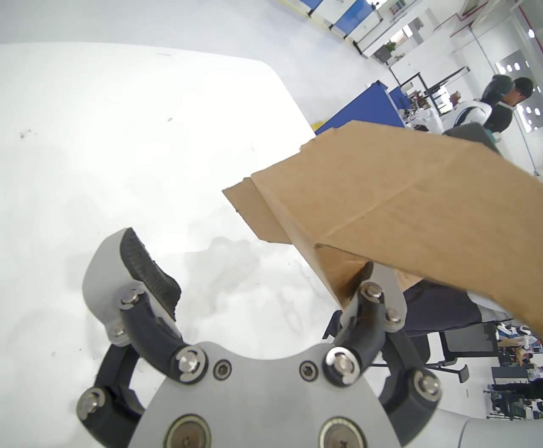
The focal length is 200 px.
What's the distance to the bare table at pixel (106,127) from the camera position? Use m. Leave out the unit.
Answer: 0.246
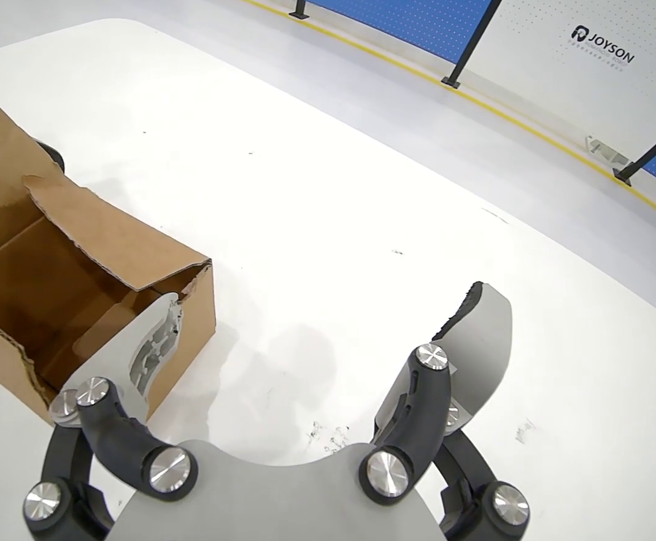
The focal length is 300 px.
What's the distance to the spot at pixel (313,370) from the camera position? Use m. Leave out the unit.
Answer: 0.195
